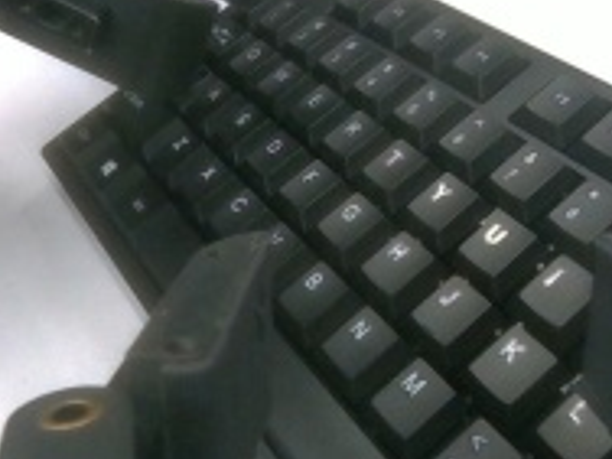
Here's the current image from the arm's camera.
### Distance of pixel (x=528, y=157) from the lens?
Approx. 168 millimetres

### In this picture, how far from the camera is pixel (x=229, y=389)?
Approx. 71 millimetres

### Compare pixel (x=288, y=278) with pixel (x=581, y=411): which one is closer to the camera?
Pixel (x=581, y=411)

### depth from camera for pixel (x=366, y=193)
Approx. 188 millimetres

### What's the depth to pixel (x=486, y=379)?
Approx. 140 millimetres

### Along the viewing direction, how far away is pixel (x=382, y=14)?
Approx. 221 millimetres

